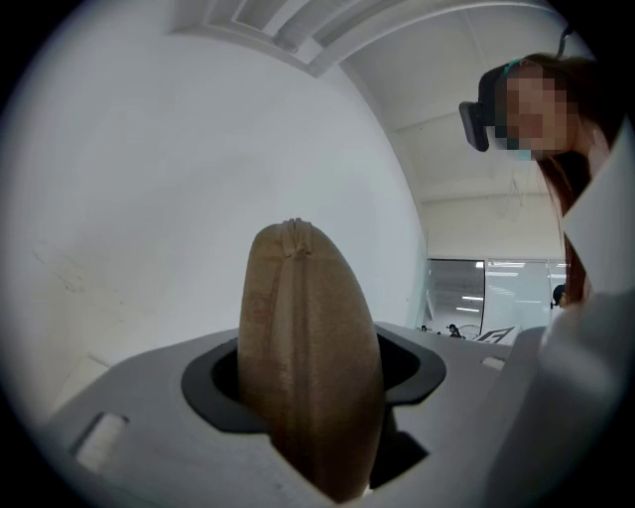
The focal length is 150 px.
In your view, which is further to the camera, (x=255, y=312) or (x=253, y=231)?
(x=253, y=231)

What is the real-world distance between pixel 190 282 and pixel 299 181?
42.5 centimetres

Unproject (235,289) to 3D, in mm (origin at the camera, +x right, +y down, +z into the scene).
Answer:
(-202, 93, 338)

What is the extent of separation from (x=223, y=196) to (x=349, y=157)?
1.993 feet

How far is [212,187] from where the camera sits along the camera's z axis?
0.30 meters

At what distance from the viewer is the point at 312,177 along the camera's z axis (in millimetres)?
506

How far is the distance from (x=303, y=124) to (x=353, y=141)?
1.110 feet

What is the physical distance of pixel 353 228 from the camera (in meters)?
0.67

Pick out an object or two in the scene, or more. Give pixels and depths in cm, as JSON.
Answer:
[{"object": "case", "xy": [306, 338], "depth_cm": 5.6}]

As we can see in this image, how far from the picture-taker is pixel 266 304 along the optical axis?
0.214 feet

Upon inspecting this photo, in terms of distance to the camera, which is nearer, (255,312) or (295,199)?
(255,312)

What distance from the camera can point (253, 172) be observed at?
1.204 feet

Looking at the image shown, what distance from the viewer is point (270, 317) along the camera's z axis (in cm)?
6.2

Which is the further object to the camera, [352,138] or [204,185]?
[352,138]

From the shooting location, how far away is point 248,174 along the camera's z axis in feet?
1.17

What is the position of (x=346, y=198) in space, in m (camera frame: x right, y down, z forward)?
(0.130, -0.235, 0.635)

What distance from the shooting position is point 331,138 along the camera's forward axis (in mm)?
577

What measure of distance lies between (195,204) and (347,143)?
2.357ft
